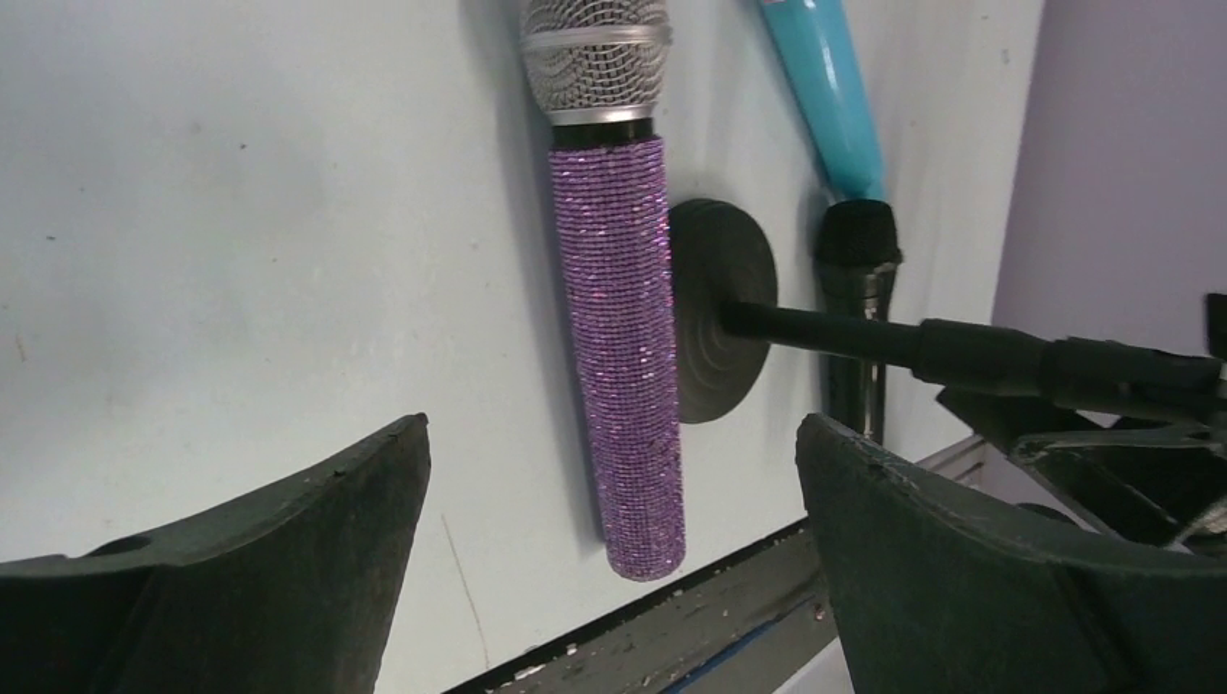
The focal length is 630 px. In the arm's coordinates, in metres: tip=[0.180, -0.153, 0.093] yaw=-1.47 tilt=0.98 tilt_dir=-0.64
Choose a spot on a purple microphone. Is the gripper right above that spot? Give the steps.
Purple microphone: pixel (622, 333)
Spot straight below the gripper: (427, 367)
Gap right in the image ≈ 0.064 m
Gap up in the image ≈ 0.007 m
Image right, in the arm's axes = (cos(yaw), sin(yaw)) = (cos(-1.47), sin(-1.47)) = (0.101, -0.995)
Image up, in the arm's axes = (-sin(yaw), cos(yaw)) = (0.995, 0.101)
Move = gap right · image right + gap up · image up = 0.064 · (0.101, -0.995) + 0.007 · (0.995, 0.101) = (0.013, -0.063) m
Goal = tip + move = (0.180, -0.153) + (0.013, -0.063) = (0.193, -0.216) m
Distance to move = √(0.013² + (-0.063)²) = 0.064 m
Lined up (within 0.02 m)? 0.064 ≥ 0.02, so no
